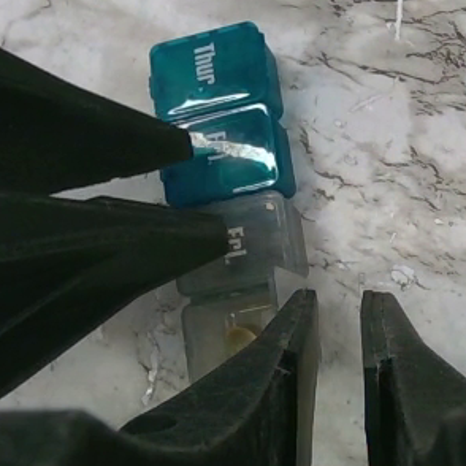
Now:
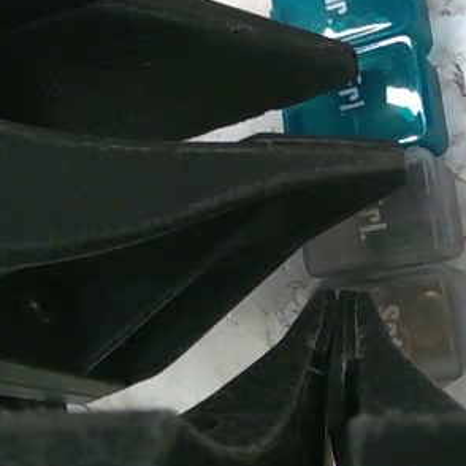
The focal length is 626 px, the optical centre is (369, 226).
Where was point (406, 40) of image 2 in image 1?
[262, 107]
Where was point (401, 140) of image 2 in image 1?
[259, 185]
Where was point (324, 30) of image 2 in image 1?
[195, 98]
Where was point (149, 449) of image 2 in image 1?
on the gripper
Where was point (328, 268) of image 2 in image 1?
[197, 291]
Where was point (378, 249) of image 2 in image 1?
[239, 271]
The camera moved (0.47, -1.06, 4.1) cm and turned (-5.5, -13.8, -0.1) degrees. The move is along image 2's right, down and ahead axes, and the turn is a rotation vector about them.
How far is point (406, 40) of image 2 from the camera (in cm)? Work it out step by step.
Same point in image 1: (262, 107)
Lens distortion: small
With the camera's turn undone = (262, 107) rotated by (5.5, 13.8, 0.1) degrees = (414, 45)
Shift in x = 414 - 406 = 8 px, too small to triangulate
Depth ≈ 15.3 cm
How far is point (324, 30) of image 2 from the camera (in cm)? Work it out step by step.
Same point in image 1: (195, 98)
Lens distortion: small
With the camera's turn undone = (195, 98) rotated by (5.5, 13.8, 0.1) degrees = (348, 39)
Shift in x = 348 - 324 = 24 px
Pixels from centre = 348 - 369 = -21 px
Depth = (focal length × move right - pixels from centre × move ahead) / shift = (626 × 0.47 - (-21) × 4.1) / 24 = (294.22 - (-86.1)) / 24 = 380.32 / 24 = 15.8 cm
